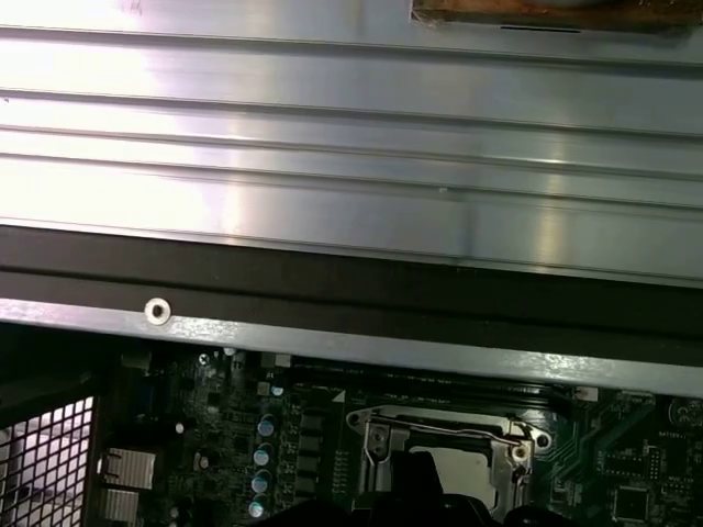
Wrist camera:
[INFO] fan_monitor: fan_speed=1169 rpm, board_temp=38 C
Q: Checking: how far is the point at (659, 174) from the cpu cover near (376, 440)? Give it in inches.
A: roughly 8.5 in
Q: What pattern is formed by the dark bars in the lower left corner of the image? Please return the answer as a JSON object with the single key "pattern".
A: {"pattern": "grid"}
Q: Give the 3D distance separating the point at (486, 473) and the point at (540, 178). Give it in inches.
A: Estimated: 6.5 in.
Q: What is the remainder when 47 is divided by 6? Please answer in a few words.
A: The remainder is five.
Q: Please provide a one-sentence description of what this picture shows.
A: The picture shows a computer motherboard with a processor socket inside an open case, next to a grooved, silver metal surface.
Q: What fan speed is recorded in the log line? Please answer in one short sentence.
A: The recorded fan speed is 1169 rpm.
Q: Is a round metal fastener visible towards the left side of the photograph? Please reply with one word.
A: Yes
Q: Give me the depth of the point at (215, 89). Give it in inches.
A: Maybe 10.4 in.
